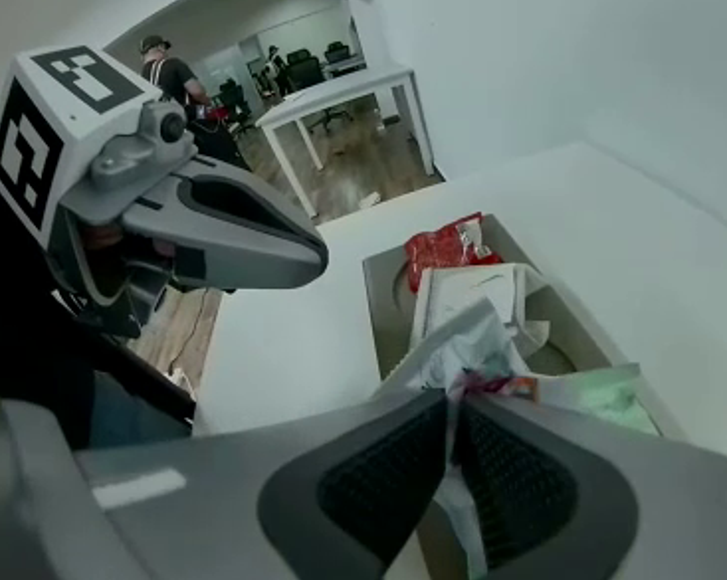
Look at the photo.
(1) From this vantage point, how far off is the point at (x=619, y=394)? (in m) Just the number.
Solution: 0.099
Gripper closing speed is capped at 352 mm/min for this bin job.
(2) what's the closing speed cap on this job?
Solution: The closing speed is capped at 352 mm/min.
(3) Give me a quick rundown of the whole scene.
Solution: A gripper is closed on a packet over an open bin of mixed packaging on a white table, with a second gripper carrying black-and-white markers at the left. Behind it is an office with a wood-look floor, another white table, dark office chairs and a person in a cap.
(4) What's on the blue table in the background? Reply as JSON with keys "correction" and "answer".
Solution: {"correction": "the background table is white, not blue", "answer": "its top looks mostly clear"}
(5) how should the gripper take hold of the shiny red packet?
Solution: Pinch an edge gently, lift straight up.
(6) For this photo, is the surface at (x=662, y=264) or the surface at (x=722, y=301) closer to the camera?
Solution: surface at (x=722, y=301)
(7) In this image, which is closer: the surface at (x=716, y=68) or the surface at (x=363, y=183)?
Solution: surface at (x=716, y=68)
